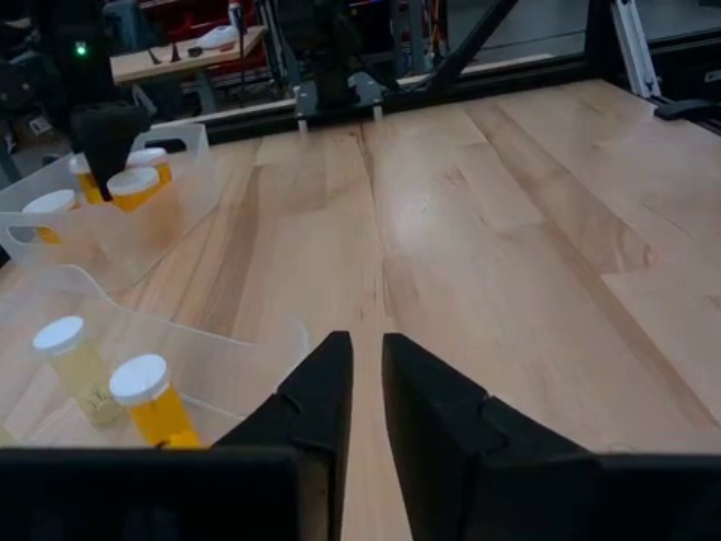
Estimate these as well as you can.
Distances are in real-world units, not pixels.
[INFO] Distance (the spot at pixel (146,272), the spot at pixel (600,105)): 55.4 cm.
[INFO] true distance the spot at pixel (23,41) to the spot at pixel (511,194): 42.5 cm.
[INFO] the spot at pixel (470,175) vs the spot at pixel (690,280) closest: The spot at pixel (690,280).
[INFO] less depth (the spot at pixel (600,105) vs the spot at pixel (146,272)): The spot at pixel (146,272).
[INFO] the spot at pixel (23,41)/the spot at pixel (431,191) closer to camera: The spot at pixel (23,41).
[INFO] range to the spot at pixel (511,194): 44.9 cm.
[INFO] distance the spot at pixel (690,280) to the spot at pixel (431,191): 22.7 cm.
